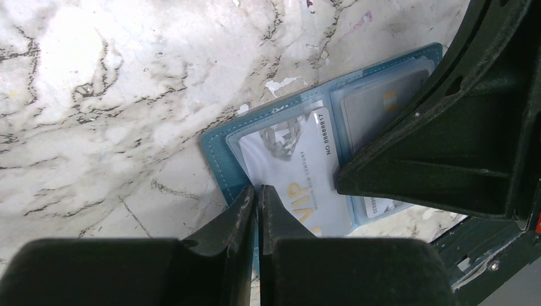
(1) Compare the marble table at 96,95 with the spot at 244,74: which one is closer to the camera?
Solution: marble table at 96,95
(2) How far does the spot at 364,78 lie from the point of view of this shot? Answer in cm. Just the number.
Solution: 16.1
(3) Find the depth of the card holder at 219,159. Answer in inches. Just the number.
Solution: 5.6
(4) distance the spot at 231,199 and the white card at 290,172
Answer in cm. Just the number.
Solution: 3.6
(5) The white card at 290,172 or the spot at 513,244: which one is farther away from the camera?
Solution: spot at 513,244
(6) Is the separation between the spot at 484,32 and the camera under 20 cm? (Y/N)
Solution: Y
